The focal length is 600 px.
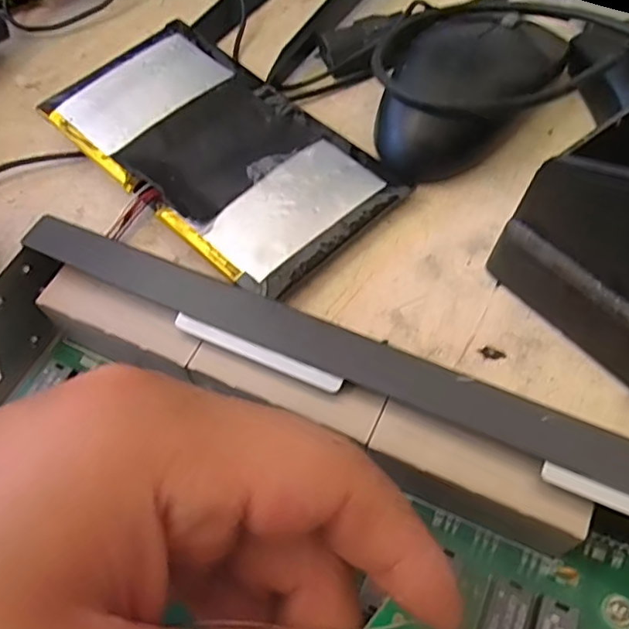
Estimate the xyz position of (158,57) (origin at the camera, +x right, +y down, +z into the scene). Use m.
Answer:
(-0.072, -0.119, 0.277)

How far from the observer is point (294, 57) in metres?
0.296

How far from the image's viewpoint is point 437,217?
0.819 ft

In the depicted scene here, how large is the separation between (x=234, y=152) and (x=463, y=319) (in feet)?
0.392

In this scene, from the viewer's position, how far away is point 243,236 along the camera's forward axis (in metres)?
0.231

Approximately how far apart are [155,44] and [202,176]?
0.271 feet

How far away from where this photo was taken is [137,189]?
25.4 cm

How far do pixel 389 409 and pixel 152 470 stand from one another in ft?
0.295

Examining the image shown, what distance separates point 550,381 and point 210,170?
0.157 meters

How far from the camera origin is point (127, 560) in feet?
0.310

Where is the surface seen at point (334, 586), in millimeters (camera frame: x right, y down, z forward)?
(4, 56, 124)

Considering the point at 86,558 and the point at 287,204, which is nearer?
the point at 86,558

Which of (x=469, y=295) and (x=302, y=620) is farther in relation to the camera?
(x=469, y=295)

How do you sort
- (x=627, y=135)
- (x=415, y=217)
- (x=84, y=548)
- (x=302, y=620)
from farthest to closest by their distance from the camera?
(x=415, y=217) → (x=627, y=135) → (x=302, y=620) → (x=84, y=548)

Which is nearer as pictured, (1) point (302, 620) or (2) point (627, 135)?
(1) point (302, 620)

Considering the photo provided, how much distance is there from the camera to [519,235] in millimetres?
211

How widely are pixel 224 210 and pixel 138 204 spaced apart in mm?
43

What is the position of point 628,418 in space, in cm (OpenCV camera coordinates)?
(10.5, 3.5, 20.1)

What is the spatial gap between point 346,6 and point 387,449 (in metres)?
0.246

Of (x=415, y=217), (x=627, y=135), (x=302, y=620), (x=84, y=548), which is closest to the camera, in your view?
(x=84, y=548)

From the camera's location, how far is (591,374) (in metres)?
0.211

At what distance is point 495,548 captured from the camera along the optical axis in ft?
0.572

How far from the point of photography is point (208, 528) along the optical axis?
0.101m
